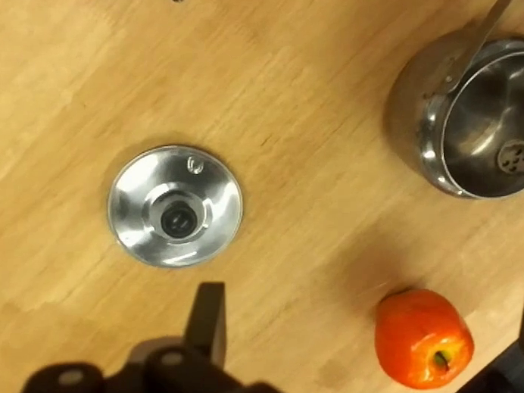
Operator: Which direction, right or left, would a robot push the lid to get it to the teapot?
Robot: right
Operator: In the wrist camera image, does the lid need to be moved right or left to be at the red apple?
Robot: right
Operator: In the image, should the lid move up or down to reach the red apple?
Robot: down
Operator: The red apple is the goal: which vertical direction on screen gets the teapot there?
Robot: down
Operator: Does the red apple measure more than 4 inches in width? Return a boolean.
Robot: False
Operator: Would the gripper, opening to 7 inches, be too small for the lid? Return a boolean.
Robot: False
